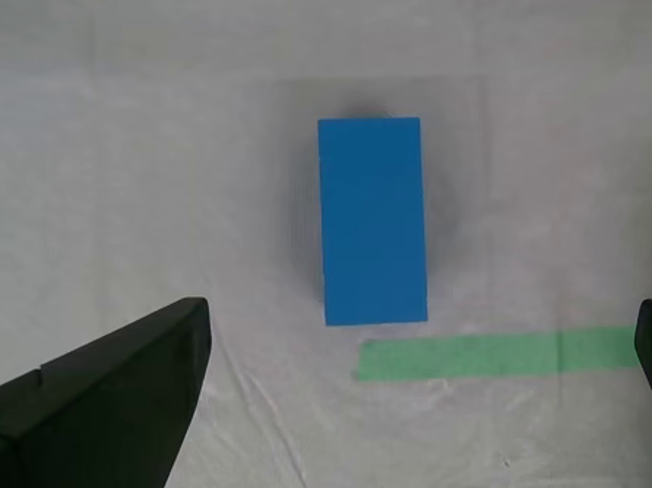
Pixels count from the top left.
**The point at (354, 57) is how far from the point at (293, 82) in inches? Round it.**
1

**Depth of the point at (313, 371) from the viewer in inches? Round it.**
10

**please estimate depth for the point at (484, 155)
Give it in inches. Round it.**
10

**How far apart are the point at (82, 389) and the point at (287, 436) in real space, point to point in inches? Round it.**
8

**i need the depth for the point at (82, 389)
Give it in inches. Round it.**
3

